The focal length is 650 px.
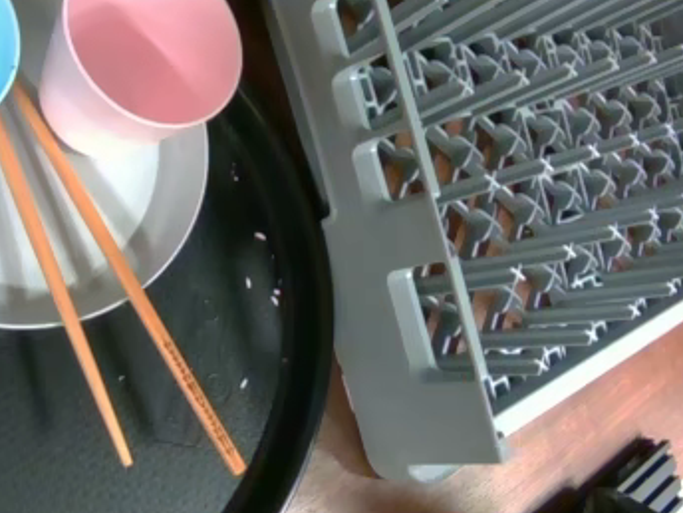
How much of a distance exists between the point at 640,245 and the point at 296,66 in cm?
38.7

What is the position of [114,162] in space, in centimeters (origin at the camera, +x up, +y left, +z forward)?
(4.9, 11.8, 32.7)

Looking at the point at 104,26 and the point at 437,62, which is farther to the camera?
the point at 437,62

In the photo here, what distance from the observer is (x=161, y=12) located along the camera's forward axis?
0.29m

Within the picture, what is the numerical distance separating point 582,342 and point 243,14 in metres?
0.29

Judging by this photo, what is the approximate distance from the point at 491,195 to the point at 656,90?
279 millimetres

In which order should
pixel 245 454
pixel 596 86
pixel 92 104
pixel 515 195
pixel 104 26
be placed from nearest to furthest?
pixel 92 104 < pixel 104 26 < pixel 245 454 < pixel 515 195 < pixel 596 86

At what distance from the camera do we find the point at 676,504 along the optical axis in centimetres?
57.9

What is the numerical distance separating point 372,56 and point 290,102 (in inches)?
2.63

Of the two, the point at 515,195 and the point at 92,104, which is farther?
the point at 515,195

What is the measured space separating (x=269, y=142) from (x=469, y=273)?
140 mm

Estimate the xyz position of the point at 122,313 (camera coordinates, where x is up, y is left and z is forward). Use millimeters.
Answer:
(-29, 113, 320)

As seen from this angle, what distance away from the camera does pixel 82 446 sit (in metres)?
0.30

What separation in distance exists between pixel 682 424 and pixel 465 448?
0.40m

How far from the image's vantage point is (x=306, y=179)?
1.266ft

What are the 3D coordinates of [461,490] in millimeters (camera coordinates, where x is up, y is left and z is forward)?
(-164, -83, 453)

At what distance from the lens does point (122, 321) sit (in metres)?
0.32

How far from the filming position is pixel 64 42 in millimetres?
236

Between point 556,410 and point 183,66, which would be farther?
point 556,410

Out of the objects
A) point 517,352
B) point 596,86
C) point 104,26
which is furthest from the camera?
point 596,86

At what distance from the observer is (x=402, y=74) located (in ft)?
1.08

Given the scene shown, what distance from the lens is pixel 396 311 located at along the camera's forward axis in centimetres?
35.8

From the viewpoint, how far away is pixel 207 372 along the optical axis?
0.34m
